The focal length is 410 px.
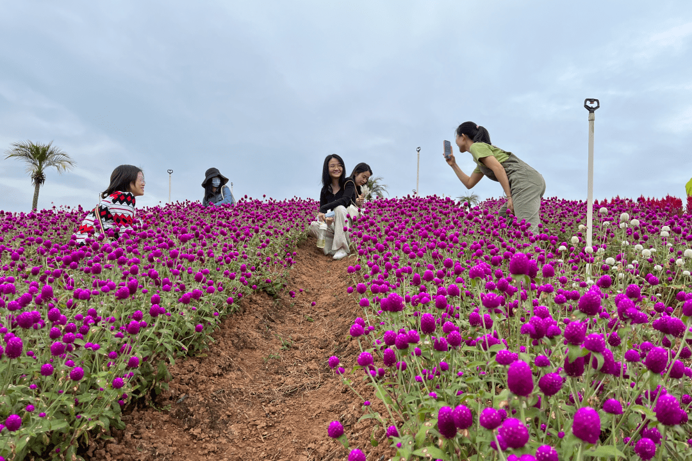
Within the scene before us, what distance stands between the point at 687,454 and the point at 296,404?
324 cm

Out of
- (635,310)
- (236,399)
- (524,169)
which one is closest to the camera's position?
(635,310)

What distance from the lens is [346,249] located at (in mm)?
9727

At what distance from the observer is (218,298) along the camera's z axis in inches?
199

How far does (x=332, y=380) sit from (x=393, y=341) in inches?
96.9

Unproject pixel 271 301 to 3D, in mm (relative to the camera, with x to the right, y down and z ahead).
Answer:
(-1247, 1193, 6906)

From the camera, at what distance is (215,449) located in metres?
3.63

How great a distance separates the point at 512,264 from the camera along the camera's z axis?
2221mm

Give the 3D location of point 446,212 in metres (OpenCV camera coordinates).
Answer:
(2.08, -0.37, 8.52)

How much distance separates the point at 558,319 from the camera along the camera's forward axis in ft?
9.84

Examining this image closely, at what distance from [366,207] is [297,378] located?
7359mm

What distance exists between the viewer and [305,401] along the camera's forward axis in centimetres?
429

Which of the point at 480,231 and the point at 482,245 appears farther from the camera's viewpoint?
the point at 480,231

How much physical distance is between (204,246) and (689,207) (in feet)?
39.7

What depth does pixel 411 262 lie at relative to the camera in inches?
235

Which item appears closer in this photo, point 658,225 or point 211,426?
point 211,426

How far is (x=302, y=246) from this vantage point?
10492 mm

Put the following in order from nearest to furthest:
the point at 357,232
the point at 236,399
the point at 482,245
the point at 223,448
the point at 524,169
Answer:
1. the point at 223,448
2. the point at 236,399
3. the point at 482,245
4. the point at 524,169
5. the point at 357,232

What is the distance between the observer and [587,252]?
16.6 feet

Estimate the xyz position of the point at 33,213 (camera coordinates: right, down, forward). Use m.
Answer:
(-8.97, -0.49, 11.77)

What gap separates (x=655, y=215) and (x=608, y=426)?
8.50 meters

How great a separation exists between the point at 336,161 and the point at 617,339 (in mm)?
8000

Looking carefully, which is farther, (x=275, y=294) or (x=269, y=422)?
(x=275, y=294)
